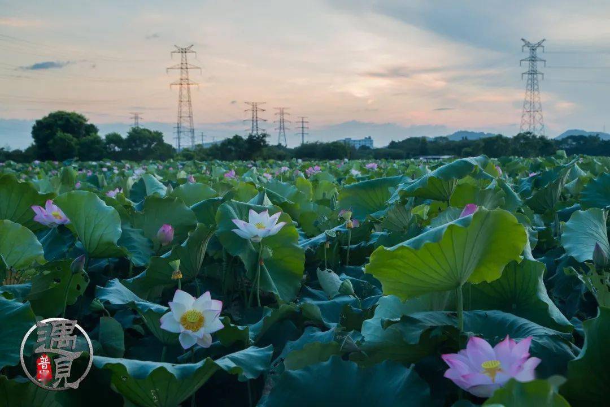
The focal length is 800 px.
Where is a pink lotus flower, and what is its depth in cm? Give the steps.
Position in the image: (490, 366)
Opposite edges: (445, 373), (538, 358)
Apparent size = sqrt((538 - 445)^2 + (373 - 358)^2) = 94 px
Actual size: about 24.4 cm
Depth = focal length * actual size / apparent size = 800 * 24.4 / 94 = 207.7 cm
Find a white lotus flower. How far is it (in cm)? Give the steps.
Position in the image: (192, 319)
Opposite edges: (161, 316), (222, 323)
Apparent size = sqrt((222 - 161)^2 + (323 - 316)^2) = 61 px
Actual size: about 21.6 cm
Depth = focal length * actual size / apparent size = 800 * 21.6 / 61 = 283.3 cm
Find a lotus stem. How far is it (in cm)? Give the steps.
Position in the image: (460, 314)
Opposite edges: (460, 285), (460, 348)
Apparent size = 348 - 285 = 63 px
Actual size: about 19.4 cm
Depth = focal length * actual size / apparent size = 800 * 19.4 / 63 = 246.3 cm
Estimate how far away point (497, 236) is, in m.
2.419
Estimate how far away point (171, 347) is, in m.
3.108
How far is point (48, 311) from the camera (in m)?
3.245
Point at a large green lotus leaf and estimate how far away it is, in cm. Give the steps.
Position in the image: (449, 254)
Opposite edges: (376, 277), (525, 232)
Apparent size = sqrt((525 - 376)^2 + (277 - 232)^2) = 156 px
Actual size: about 47.3 cm
Depth = focal length * actual size / apparent size = 800 * 47.3 / 156 = 242.6 cm
